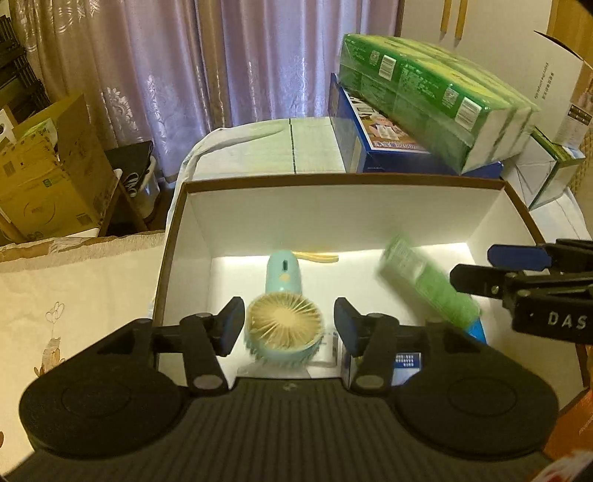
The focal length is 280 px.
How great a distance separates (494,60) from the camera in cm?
50.2

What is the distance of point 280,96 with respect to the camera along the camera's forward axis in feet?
3.987

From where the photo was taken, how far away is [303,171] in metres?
0.409

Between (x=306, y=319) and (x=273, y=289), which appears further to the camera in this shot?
(x=273, y=289)

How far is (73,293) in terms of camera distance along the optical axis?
0.559m

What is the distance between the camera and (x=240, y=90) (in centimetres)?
113.9

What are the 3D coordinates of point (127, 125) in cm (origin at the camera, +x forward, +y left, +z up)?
(113.4, 82.1, 56.4)

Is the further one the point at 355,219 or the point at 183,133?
the point at 183,133

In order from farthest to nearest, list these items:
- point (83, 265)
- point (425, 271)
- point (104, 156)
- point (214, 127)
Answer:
point (214, 127), point (104, 156), point (83, 265), point (425, 271)

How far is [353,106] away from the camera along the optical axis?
0.368m

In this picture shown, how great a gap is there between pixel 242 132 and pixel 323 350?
0.384 m

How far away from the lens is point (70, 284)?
0.575 meters

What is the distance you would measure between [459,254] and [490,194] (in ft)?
0.321

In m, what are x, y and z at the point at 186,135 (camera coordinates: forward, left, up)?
(1.279, 0.532, 0.522)

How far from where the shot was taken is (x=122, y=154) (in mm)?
1168

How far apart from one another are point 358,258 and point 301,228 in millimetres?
84

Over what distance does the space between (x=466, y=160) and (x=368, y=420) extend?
0.308 meters

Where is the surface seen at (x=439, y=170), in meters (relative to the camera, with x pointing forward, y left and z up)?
(0.304, -0.185, 0.084)

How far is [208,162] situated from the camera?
1.378 ft

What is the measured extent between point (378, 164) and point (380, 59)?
153 millimetres

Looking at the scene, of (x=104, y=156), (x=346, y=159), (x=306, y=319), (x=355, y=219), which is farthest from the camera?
(x=104, y=156)

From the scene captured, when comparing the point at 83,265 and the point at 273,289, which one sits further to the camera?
the point at 83,265

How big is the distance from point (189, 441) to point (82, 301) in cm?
73.2
